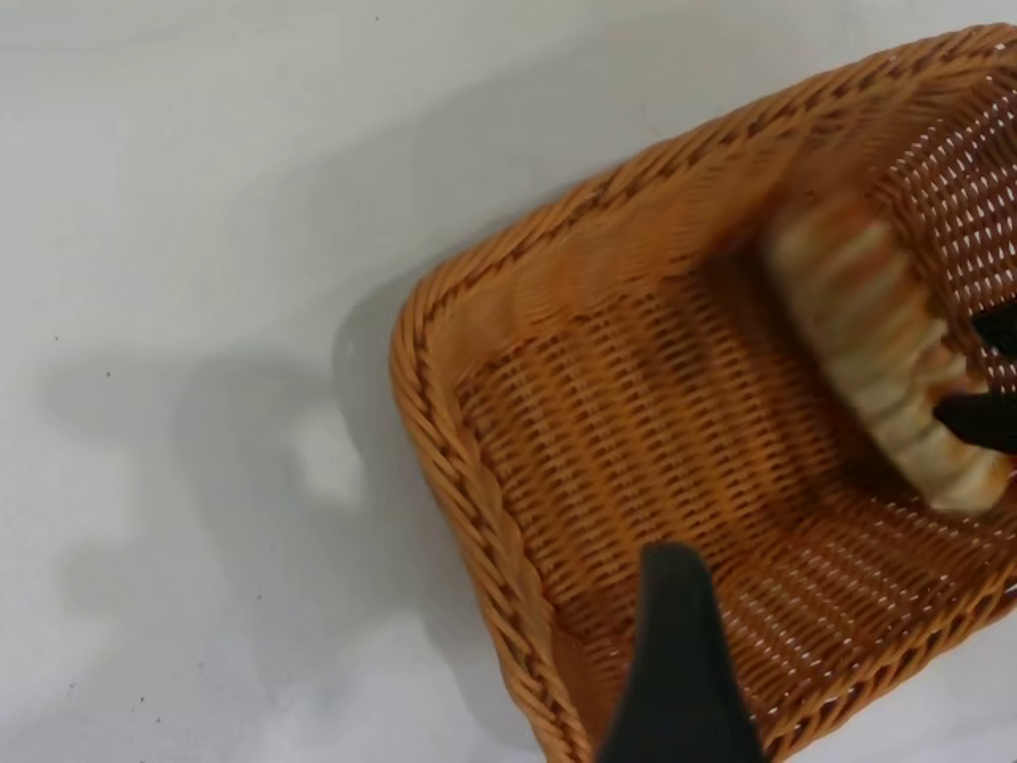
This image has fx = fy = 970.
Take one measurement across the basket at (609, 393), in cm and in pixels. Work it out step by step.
Physical size ≈ 21.2 cm
Edge pixels: (676, 139), (889, 687)
Size in pixels = sqrt((889 - 676)^2 + (687 - 139)^2) = 588 px
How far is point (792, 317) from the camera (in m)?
0.43
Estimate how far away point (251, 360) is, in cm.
38.3
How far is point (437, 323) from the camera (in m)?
0.31
